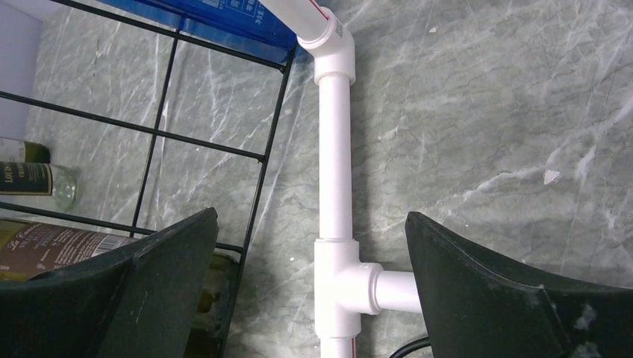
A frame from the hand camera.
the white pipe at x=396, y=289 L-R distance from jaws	53 mm right
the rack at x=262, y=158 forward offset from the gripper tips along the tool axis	122 mm
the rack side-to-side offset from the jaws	50 mm left
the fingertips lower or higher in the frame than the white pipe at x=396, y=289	higher
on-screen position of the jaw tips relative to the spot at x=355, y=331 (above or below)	above
